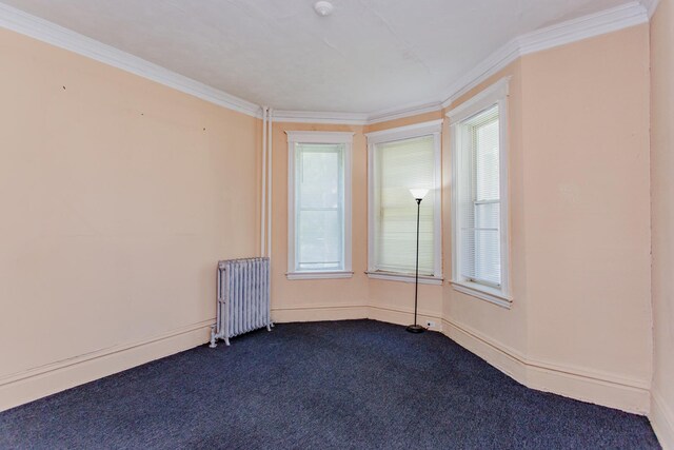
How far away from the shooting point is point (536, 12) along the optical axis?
2.34 m

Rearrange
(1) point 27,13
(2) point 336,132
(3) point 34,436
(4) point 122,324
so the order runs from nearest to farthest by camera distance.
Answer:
(3) point 34,436, (1) point 27,13, (4) point 122,324, (2) point 336,132

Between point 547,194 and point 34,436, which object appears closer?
point 34,436

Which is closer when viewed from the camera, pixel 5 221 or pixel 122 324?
pixel 5 221

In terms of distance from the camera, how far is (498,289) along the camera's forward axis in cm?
311

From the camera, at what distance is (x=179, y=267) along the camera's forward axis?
340 centimetres

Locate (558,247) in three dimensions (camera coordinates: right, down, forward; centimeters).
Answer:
(166, 17, 254)

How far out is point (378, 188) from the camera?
4496 mm

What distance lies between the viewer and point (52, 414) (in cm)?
224

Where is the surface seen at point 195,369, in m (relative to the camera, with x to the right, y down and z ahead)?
(-1.24, 1.26, 2.96)

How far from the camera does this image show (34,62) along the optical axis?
2.48m

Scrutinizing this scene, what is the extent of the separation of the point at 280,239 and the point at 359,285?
1.20 meters

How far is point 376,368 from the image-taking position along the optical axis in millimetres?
2973

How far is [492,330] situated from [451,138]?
2.01m

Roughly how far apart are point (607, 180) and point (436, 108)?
6.72 feet

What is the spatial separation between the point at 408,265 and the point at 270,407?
2.47 metres

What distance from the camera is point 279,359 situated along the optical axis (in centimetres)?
317

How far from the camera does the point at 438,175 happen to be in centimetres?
396

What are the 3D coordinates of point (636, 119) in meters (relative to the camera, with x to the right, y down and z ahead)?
(2.03, -0.71, 2.30)

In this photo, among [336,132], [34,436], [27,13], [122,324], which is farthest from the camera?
[336,132]

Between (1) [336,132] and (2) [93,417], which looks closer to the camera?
(2) [93,417]

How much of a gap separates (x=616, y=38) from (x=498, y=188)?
4.26 feet

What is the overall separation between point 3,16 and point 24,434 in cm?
273
